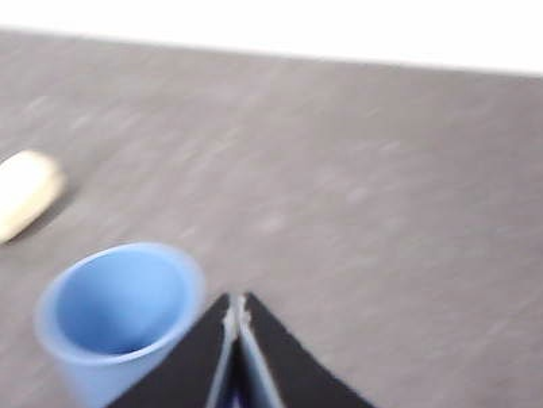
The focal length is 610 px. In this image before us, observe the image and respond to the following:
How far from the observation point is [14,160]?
0.540m

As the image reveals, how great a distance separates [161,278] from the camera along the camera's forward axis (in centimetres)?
35.9

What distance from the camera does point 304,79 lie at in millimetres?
754

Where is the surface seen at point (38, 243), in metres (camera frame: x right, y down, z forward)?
(-0.203, 0.035, 0.523)

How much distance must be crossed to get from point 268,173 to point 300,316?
7.38 inches

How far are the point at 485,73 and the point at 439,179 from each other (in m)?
0.235

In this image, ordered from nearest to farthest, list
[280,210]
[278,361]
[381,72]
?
[278,361]
[280,210]
[381,72]

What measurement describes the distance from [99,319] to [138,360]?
0.264ft

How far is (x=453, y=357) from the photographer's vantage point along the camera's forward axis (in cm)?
41.9

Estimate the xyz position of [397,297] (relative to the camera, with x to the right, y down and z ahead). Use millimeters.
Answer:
(94, 70, 464)

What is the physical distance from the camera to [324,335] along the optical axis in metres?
0.437

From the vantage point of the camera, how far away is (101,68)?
79.9 cm

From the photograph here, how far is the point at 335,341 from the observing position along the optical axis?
43.2 cm

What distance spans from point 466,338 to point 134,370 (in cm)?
24.3

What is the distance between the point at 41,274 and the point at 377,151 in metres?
0.342

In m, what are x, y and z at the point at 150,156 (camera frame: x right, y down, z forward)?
(-0.127, -0.050, 0.630)

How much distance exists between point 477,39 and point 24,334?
58.9 centimetres

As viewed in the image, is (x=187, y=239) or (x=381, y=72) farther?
(x=381, y=72)

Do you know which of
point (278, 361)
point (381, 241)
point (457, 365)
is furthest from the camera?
point (381, 241)

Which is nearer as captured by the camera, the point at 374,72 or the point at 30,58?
the point at 374,72

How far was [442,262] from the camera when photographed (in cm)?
49.2

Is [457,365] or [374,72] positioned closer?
[457,365]

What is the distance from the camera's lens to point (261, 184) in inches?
23.03
